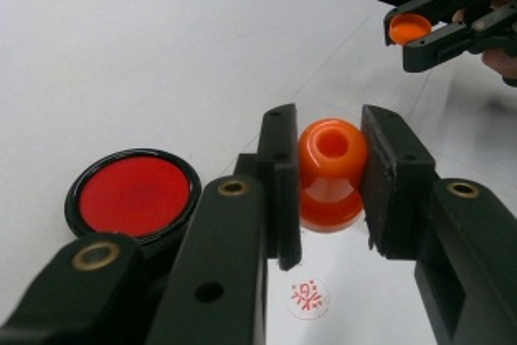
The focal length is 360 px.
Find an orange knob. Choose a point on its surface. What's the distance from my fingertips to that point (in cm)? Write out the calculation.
Where the fingertips would meet: at (319, 154), depth ≈ 10.8 cm
Orange knob: at (331, 141), depth ≈ 9.7 cm
Forward = object depth - fingertip depth = 9.7 - 10.8 = -1.1 cm
Right of the fingertips ≈ 0.3 cm
Down from the fingertips ≈ -0.3 cm
Straight-line distance = √(forward² + right² + down²) = √((-1.1)² + 0.3² + (-0.3)²) = 1.2 cm
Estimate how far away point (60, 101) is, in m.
0.250
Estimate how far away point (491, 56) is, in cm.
24.8
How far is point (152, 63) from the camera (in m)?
0.296
